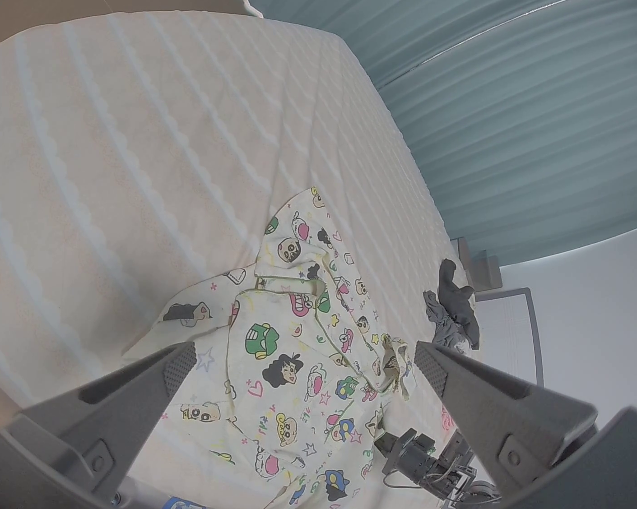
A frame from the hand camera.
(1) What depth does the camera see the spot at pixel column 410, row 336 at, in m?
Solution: Approx. 0.652 m
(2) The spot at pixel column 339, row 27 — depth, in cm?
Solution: Approx. 100.4 cm
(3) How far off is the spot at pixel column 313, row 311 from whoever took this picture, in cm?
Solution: Approx. 37.2 cm
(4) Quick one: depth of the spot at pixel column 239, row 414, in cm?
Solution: Approx. 24.4 cm
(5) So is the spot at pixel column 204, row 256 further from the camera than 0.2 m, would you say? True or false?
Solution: True
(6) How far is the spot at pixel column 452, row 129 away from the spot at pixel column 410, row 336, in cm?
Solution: Approx. 126.6 cm
